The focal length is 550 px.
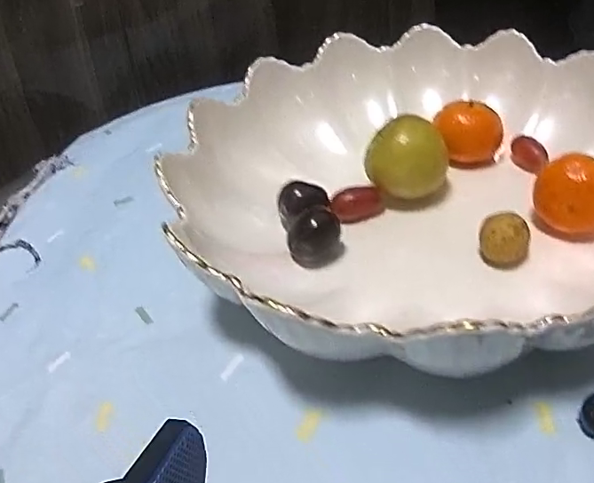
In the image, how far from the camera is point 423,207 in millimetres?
305

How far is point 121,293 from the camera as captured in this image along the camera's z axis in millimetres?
297

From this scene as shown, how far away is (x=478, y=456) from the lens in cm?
19.0

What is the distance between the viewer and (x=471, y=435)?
19.8cm

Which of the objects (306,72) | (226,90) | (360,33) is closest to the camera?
(306,72)

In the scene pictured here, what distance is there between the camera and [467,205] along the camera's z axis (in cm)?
30.1

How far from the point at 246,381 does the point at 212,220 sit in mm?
83

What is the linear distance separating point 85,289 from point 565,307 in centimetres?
25.8

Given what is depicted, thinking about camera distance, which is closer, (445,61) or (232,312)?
(232,312)

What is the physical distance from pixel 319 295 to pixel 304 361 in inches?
1.39

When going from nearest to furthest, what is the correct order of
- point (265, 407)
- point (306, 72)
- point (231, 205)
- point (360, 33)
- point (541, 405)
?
point (541, 405) → point (265, 407) → point (231, 205) → point (306, 72) → point (360, 33)

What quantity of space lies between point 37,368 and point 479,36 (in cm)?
61.6

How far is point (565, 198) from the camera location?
0.25 m

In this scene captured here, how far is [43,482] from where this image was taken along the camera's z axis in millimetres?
208

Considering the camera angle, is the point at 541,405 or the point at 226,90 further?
the point at 226,90

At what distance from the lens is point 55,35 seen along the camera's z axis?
487 mm

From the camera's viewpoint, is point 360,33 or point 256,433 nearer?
point 256,433

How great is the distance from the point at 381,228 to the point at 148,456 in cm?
22.1

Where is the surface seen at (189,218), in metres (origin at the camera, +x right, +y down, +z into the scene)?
(-0.050, -0.011, 0.253)

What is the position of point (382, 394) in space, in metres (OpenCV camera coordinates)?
(0.035, 0.064, 0.221)

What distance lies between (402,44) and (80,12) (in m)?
0.33

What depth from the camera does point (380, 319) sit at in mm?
245

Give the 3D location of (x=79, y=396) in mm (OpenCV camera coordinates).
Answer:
(-108, 72, 244)
